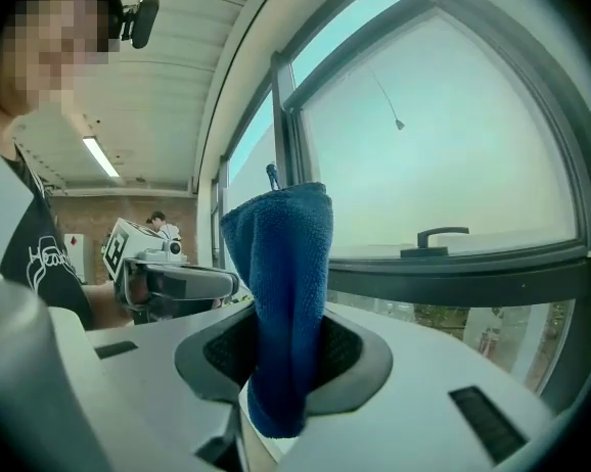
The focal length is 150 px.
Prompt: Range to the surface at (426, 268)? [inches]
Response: 11.6 in

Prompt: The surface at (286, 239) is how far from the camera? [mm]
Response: 76 mm

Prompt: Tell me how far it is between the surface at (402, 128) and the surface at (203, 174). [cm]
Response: 316.9 cm

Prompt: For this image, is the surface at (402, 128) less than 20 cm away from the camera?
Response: No

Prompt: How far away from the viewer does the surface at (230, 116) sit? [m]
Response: 1.371 m

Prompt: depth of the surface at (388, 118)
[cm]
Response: 36.1 cm

